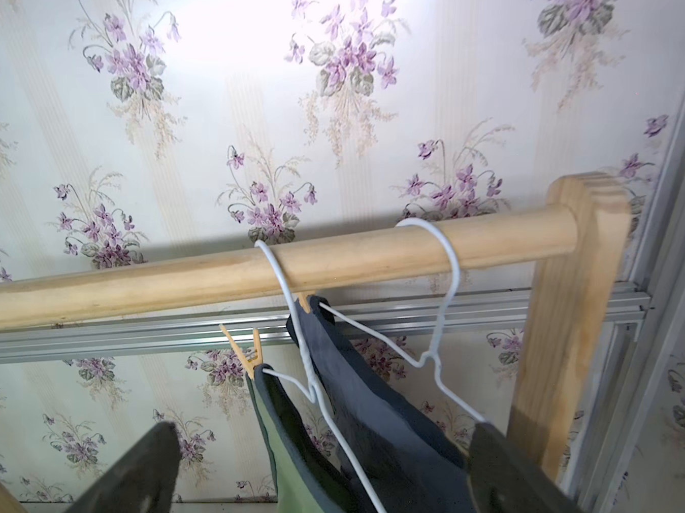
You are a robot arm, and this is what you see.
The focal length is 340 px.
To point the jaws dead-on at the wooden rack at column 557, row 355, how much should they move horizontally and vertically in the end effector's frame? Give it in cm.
15.0 cm right and 6.7 cm down.
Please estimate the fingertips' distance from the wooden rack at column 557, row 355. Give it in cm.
19.5 cm.
